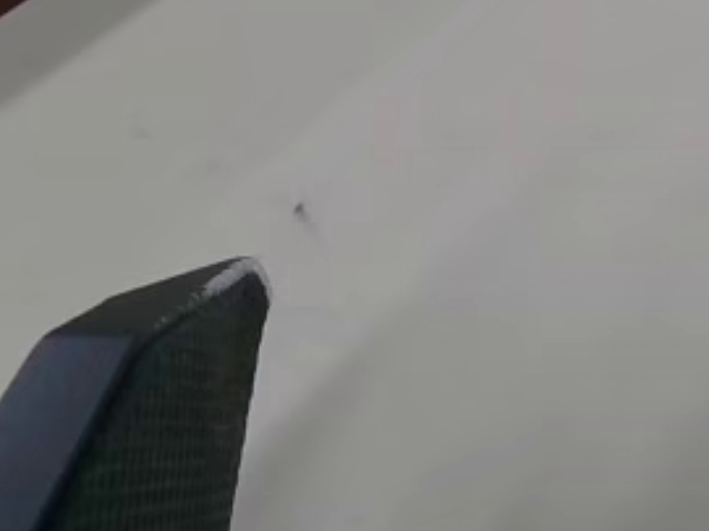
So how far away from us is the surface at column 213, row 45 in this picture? It's about 20.9 centimeters away.
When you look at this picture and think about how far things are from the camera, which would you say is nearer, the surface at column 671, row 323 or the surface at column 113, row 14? The surface at column 671, row 323 is closest.
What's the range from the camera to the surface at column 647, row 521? I'd say 12.8 centimeters.
